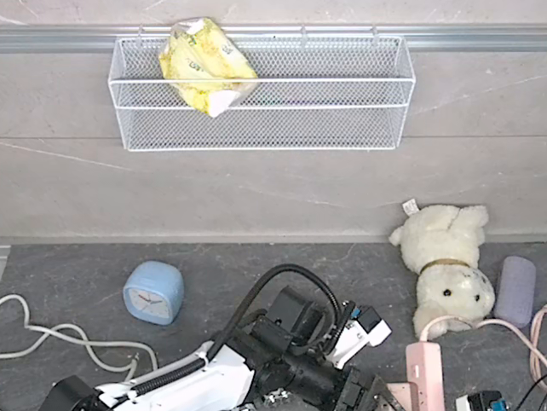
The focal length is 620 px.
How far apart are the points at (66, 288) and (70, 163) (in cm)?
23.1
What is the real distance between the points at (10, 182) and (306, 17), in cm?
61.7
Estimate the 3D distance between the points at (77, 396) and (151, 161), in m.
0.684
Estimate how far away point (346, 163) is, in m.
1.141
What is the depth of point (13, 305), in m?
1.130
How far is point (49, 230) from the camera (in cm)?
125.8
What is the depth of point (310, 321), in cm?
74.1
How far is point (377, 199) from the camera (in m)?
1.191
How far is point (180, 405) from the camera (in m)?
0.573
